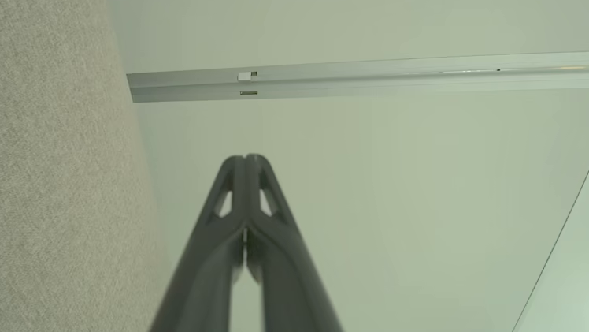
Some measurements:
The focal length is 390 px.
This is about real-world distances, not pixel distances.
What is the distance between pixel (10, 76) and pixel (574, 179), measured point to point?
About 99.6 cm

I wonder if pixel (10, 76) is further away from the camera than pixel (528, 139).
No

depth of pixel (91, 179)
About 28.5 cm

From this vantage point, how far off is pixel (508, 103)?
About 75.6 cm

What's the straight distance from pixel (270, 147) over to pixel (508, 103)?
About 44.6 cm

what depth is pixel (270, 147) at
About 79.8 cm

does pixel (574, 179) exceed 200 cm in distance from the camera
No

